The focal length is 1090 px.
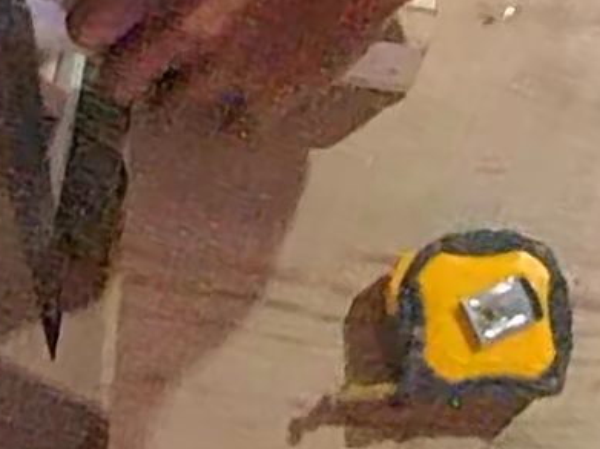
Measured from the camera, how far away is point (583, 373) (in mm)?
521

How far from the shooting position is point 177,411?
1.697 feet

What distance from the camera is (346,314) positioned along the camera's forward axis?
0.525 metres

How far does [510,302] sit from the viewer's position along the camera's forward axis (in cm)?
48.5

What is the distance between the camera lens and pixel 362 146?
0.542m

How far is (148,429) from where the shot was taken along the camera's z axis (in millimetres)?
518

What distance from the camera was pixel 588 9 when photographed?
56.2 cm

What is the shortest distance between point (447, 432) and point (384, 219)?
0.351 feet

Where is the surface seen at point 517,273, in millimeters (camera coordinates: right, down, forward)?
(96, 22, 490)

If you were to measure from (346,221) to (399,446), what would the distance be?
11.1cm

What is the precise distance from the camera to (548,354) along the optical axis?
48.4 cm

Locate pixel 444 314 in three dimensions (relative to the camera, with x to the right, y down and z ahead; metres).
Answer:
(0.064, 0.041, 0.489)

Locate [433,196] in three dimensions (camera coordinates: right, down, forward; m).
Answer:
(0.065, -0.013, 0.542)

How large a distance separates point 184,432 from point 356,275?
112mm

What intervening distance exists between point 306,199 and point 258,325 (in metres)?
0.066

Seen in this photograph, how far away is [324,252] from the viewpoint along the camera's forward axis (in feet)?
1.744

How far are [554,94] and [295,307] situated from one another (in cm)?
16.8

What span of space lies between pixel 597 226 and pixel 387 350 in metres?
0.121
